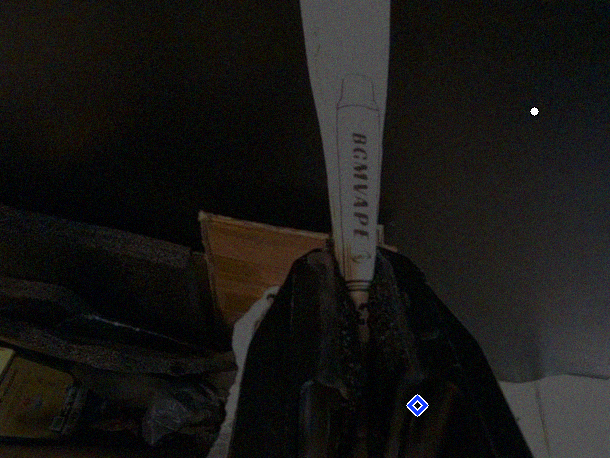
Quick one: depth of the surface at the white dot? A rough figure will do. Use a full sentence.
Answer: The camera is separated from the surface at the white dot by 19 centimetres.
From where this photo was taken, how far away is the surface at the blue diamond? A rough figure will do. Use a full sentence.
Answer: The surface at the blue diamond sits 6 centimetres from the camera.
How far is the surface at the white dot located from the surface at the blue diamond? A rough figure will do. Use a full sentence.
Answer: The actual distance between the surface at the white dot and the surface at the blue diamond is close to 18 centimetres.
